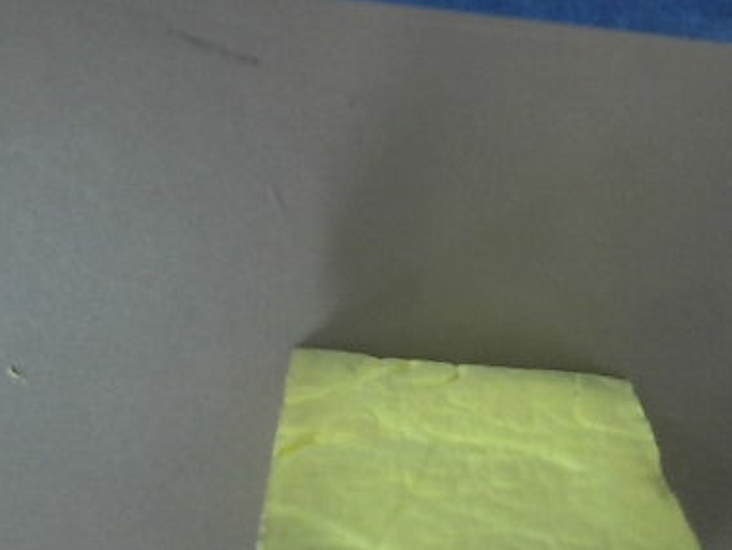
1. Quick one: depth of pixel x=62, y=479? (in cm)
17.7 cm, roughly.
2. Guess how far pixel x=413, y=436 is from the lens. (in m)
Maybe 0.136 m.
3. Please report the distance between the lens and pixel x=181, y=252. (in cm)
I'd say 15.5 cm.
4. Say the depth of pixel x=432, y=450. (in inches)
The camera is 5.2 in from pixel x=432, y=450.
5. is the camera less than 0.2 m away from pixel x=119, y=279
yes
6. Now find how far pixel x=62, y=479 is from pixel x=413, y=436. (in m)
Roughly 0.080 m in a straight line.
